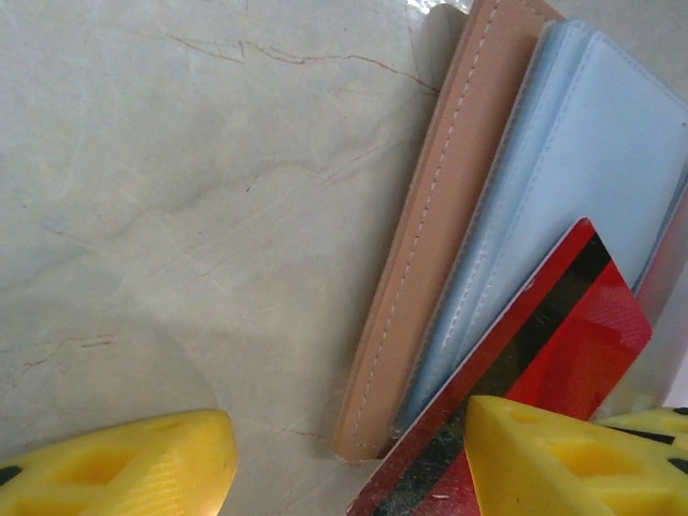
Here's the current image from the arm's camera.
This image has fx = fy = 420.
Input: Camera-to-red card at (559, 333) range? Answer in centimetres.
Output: 10.1 centimetres
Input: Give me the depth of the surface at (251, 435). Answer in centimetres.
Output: 9.2 centimetres
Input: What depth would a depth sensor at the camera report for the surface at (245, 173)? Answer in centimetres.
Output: 7.9 centimetres
